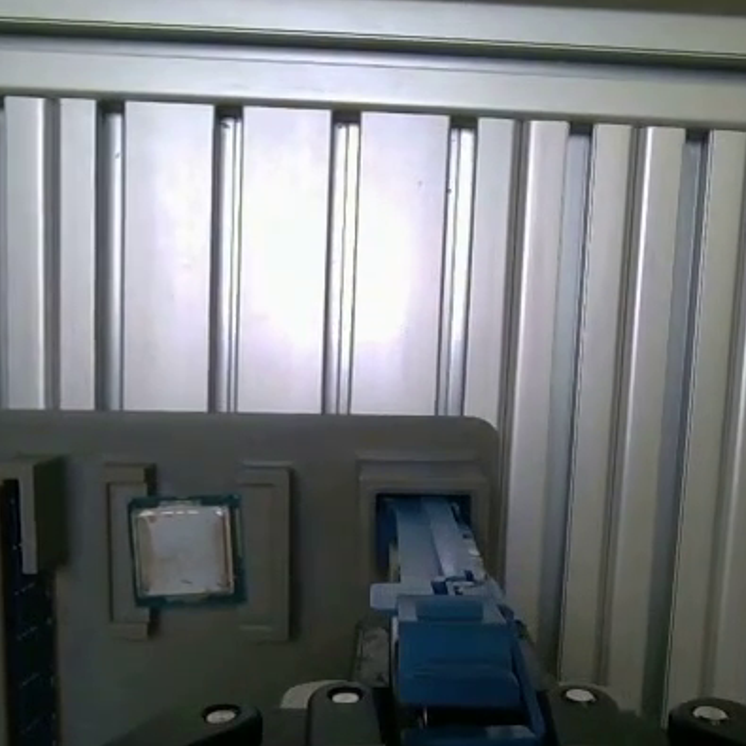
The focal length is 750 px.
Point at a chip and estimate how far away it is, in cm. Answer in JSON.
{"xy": [182, 550], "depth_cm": 24.5}
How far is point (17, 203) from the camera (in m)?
0.249
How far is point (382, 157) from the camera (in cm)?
25.0
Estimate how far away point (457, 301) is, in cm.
25.6
